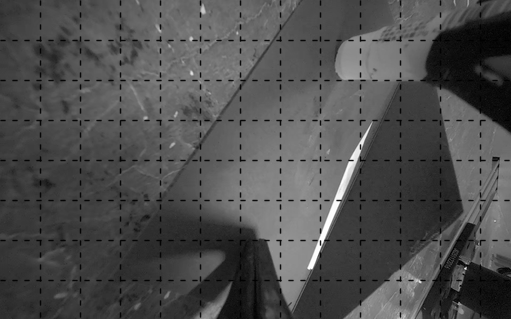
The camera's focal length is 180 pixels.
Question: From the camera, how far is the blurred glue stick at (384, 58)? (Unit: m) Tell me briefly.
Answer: 0.087 m or so.

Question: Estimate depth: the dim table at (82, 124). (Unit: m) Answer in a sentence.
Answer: It's about 0.060 m away.

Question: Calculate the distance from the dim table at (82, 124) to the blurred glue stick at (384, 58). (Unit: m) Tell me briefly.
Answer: Best guess: 0.128 m.

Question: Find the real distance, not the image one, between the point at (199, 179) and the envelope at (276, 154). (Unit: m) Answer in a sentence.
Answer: That's roughly 0.042 m.

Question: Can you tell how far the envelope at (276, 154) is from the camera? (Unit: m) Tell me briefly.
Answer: About 0.098 m.

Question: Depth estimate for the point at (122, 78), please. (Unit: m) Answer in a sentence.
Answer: That's 0.064 m.

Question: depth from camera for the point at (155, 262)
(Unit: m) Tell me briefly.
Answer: Close to 0.075 m.

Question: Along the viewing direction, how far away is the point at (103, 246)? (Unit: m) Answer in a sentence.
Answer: It's roughly 0.066 m from the lens.

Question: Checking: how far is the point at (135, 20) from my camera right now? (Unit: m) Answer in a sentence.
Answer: It's 0.064 m away.

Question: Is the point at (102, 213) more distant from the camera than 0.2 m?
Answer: No.

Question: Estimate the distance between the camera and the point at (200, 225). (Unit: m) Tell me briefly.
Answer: 0.082 m, roughly.

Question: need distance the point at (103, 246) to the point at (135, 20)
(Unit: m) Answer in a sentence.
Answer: My estimate is 0.078 m.

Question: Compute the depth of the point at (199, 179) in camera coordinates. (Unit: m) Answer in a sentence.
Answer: It's roughly 0.080 m from the lens.

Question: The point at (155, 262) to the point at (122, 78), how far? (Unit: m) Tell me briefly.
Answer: approx 0.069 m

